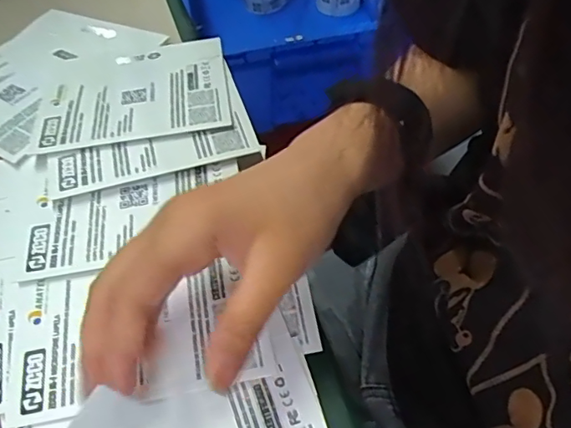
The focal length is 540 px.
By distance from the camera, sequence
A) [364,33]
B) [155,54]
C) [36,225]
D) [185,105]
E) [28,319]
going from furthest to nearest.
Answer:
1. [364,33]
2. [155,54]
3. [185,105]
4. [36,225]
5. [28,319]

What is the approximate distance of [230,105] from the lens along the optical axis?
336mm

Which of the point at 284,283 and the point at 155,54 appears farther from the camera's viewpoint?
the point at 155,54

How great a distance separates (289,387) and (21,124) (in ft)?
0.80

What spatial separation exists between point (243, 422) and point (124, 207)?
0.435 ft

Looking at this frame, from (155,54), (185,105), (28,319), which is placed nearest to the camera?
(28,319)

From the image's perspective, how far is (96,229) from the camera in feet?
0.95

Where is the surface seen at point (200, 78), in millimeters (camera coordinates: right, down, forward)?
(-57, -90, 358)

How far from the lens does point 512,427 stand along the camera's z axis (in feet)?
0.81

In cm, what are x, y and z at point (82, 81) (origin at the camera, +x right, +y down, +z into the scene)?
(-14.2, -9.3, 37.7)

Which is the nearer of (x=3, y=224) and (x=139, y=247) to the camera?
(x=139, y=247)

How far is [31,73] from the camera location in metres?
0.39

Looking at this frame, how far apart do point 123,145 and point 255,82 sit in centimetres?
37.5

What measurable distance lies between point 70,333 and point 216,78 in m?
0.18

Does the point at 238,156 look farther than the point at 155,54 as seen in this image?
No

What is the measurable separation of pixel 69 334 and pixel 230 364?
105mm

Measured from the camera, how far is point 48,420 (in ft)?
0.77

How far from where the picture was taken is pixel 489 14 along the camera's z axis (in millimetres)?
343

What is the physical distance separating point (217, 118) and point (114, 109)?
0.226 ft

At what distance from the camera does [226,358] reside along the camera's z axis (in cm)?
19.2

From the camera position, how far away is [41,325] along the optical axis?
0.26m

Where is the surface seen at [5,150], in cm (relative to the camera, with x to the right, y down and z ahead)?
(-17.4, -3.9, 33.6)

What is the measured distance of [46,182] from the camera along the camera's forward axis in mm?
309
